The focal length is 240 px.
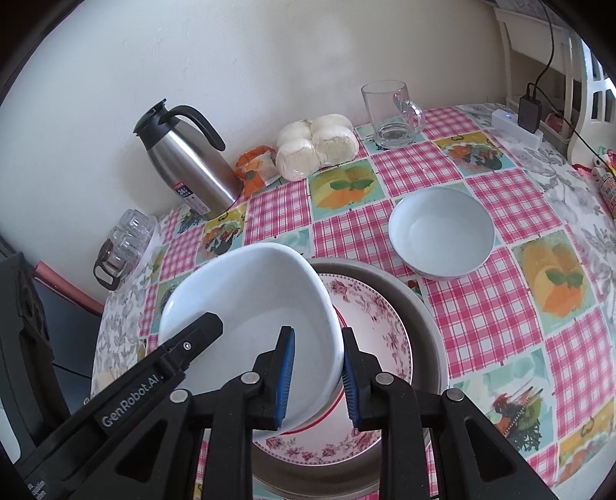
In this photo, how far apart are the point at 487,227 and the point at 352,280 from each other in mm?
158

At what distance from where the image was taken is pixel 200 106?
1.343 ft

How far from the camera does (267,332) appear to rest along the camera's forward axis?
0.163 meters

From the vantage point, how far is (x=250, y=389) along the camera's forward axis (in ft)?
0.235

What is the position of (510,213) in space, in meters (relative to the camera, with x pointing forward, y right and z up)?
(0.233, 0.272, 0.080)

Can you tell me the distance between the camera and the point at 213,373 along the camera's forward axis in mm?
144

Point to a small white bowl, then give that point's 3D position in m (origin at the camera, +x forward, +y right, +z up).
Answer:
(440, 231), at (0.240, 0.147, 0.046)

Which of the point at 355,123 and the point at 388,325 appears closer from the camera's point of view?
the point at 388,325

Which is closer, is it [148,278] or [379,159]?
[379,159]

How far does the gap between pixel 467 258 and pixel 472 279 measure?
0.116 ft

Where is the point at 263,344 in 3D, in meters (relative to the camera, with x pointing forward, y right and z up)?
(0.160, -0.034, -0.052)

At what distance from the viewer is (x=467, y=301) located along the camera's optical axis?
0.713 feet

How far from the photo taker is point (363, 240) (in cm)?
30.8

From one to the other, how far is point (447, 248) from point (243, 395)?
24.5cm

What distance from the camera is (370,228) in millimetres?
313

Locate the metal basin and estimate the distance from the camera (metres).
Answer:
[423, 327], 0.175 metres

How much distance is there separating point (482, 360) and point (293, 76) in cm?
59.2

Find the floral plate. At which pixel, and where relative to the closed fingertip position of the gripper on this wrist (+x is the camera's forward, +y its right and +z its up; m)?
[373, 327], offset (0.084, 0.056, -0.016)

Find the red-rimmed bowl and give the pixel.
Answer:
(327, 414)

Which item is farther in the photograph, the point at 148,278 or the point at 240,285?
the point at 148,278

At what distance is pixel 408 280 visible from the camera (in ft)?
0.849

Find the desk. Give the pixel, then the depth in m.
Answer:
[500, 308], 0.196 m
